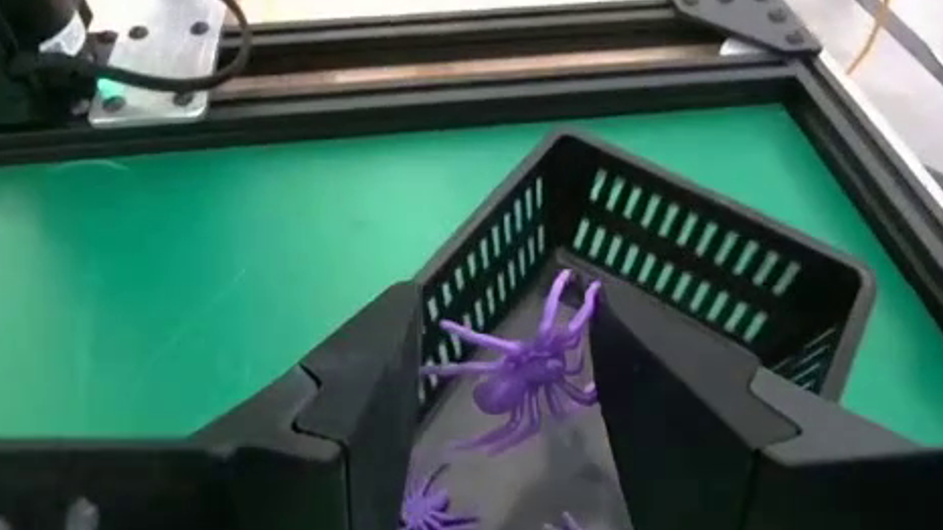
(1) Teleop question: on the wrist feed, do I drive up or down to aim at the purple decoration at (427,520)?
Solution: down
(2) Moving forward 0.1 m along where it's aimed, does the hand stay short of the purple decoration at (427,520)? Write 1 for yes and 0 for no.
Solution: 0
(3) Could you tell me how far to the left or right the purple decoration at (427,520) is from the fingers?
Solution: 0.015 m to the left
